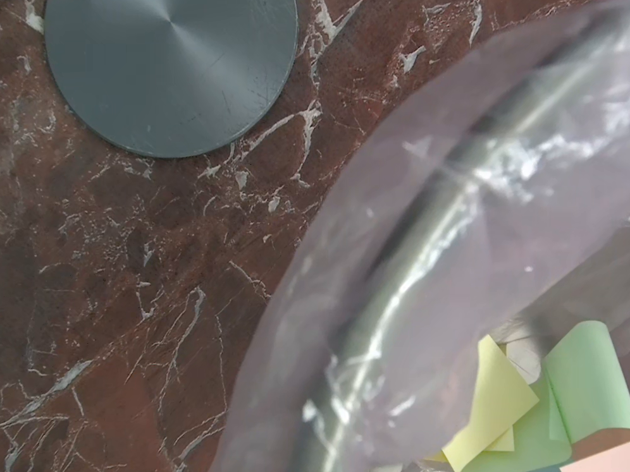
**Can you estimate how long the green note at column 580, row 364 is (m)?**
It's about 0.048 m long.

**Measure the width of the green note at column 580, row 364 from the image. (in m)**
Somewhere near 0.034 m.

